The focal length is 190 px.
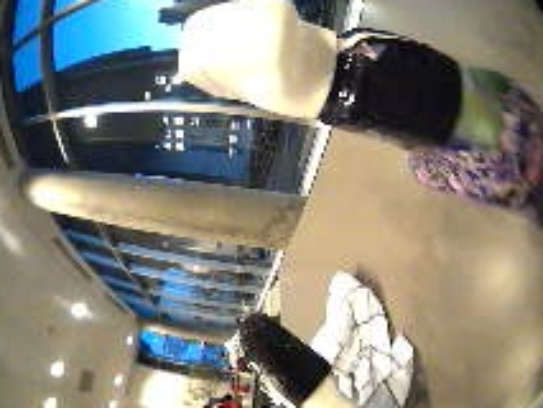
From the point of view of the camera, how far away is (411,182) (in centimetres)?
24.6

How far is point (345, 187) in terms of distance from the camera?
45.8cm

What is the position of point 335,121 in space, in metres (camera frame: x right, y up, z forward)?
(0.025, 0.032, 0.069)

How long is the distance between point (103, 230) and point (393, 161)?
4113 mm

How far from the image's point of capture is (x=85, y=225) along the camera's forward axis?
2.95 metres

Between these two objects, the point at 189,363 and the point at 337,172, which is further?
the point at 189,363

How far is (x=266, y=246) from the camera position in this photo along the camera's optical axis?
6.050 ft

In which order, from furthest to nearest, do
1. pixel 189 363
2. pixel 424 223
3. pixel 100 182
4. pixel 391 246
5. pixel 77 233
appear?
1. pixel 189 363
2. pixel 77 233
3. pixel 100 182
4. pixel 391 246
5. pixel 424 223

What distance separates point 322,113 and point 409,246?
10.05 inches

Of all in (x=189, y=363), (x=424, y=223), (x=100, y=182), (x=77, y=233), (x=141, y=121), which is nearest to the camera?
(x=424, y=223)

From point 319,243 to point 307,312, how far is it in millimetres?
228

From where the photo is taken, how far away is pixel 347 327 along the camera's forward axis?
24.5cm

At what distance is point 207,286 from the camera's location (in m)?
3.97

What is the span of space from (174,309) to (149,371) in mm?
2723

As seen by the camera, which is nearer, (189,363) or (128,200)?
(128,200)

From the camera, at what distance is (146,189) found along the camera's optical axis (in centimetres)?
163.5

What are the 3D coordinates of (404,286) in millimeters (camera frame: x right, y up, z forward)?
(187, -113, 226)

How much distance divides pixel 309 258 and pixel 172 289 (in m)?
5.11

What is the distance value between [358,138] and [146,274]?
188.24 inches

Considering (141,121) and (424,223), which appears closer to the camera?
(424,223)

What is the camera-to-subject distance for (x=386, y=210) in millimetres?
298

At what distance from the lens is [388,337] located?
0.692 feet

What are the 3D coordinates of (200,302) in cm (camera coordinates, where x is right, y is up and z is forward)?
(-185.4, -260.8, 452.0)
